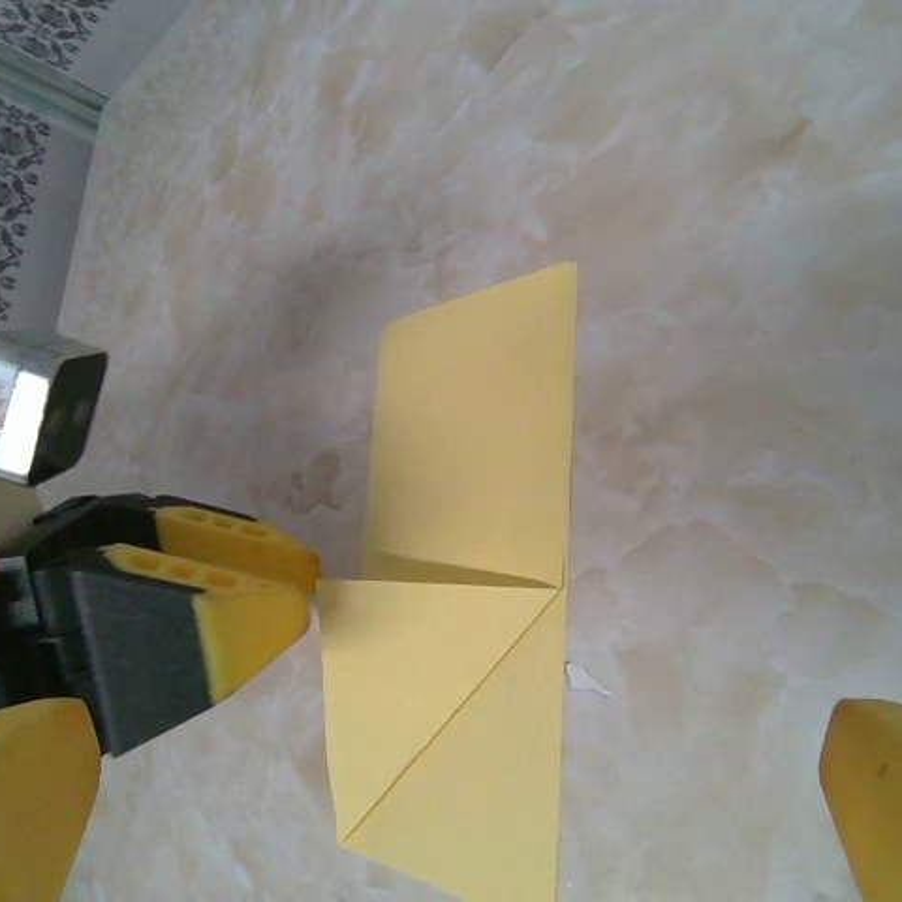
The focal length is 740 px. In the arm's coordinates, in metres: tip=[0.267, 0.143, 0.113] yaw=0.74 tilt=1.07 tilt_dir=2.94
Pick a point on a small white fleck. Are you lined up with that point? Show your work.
Small white fleck: at (579, 681)
Going straight down, the gripper lands at: (807, 723)
Error right in the image ≈ -0.060 m
Error up in the image ≈ 0.011 m
Image right, in the arm's axes = (cos(yaw), sin(yaw)) = (cos(0.74), sin(0.74)) = (0.738, 0.674)
Image up, in the arm's axes = (-sin(yaw), cos(yaw)) = (-0.674, 0.738)
Move = error right × image right + error up × image up = -0.060 × (0.738, 0.674) + 0.011 × (-0.674, 0.738) = (-0.052, -0.032) m
Goal = tip + move = (0.267, 0.143) + (-0.052, -0.032) = (0.215, 0.111) m
Length of the move = √((-0.052)² + (-0.032)²) = 0.061 m
Lined up (within 0.02 m)? 0.061 ≥ 0.02, so no
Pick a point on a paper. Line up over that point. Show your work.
Paper: at (442, 643)
Going straight down, the gripper lands at: (807, 723)
Error right in the image ≈ -0.116 m
Error up in the image ≈ 0.026 m
Image right, in the arm's axes = (cos(yaw), sin(yaw)) = (cos(0.74), sin(0.74)) = (0.738, 0.674)
Image up, in the arm's axes = (-sin(yaw), cos(yaw)) = (-0.674, 0.738)
Move = error right × image right + error up × image up = -0.116 × (0.738, 0.674) + 0.026 × (-0.674, 0.738) = (-0.103, -0.059) m
Goal = tip + move = (0.267, 0.143) + (-0.103, -0.059) = (0.164, 0.084) m
Length of the move = √((-0.103)² + (-0.059)²) = 0.119 m
Lined up before moving (within 0.02 m)? 0.119 ≥ 0.02, so no
